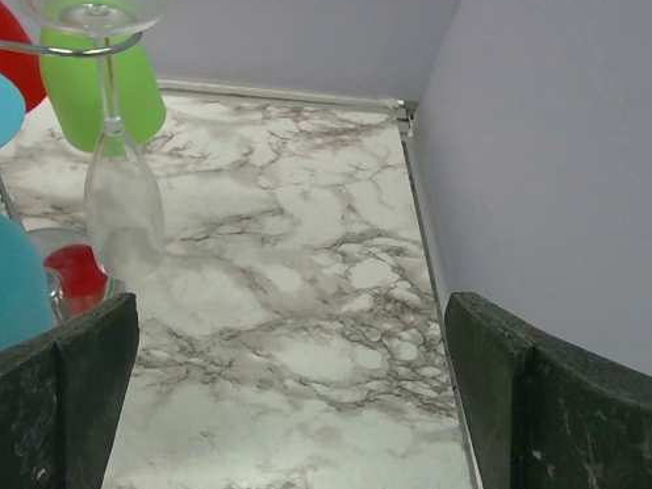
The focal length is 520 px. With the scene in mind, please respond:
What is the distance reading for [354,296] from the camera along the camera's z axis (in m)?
0.580

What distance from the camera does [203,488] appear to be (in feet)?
1.468

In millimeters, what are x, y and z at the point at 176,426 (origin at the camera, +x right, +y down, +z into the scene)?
(-136, 166, 471)

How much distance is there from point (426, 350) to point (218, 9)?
1.593 ft

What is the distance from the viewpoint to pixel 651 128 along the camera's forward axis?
361mm

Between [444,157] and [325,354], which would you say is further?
[444,157]

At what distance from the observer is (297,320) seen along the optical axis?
552mm

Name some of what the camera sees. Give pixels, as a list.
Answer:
- clear wine glass (120, 196)

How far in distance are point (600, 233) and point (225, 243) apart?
0.376 meters

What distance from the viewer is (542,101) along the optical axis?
1.605ft

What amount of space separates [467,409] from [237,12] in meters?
0.636

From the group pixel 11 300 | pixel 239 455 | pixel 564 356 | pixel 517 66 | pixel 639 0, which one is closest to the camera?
pixel 564 356

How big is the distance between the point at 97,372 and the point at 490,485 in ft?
0.305

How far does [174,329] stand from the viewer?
1.709 ft

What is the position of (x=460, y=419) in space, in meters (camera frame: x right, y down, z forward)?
(0.137, 0.178, 0.528)

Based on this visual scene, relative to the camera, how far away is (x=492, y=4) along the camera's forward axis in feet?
1.922

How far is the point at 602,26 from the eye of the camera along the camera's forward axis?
41.1cm

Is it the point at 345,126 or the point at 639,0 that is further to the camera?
the point at 345,126
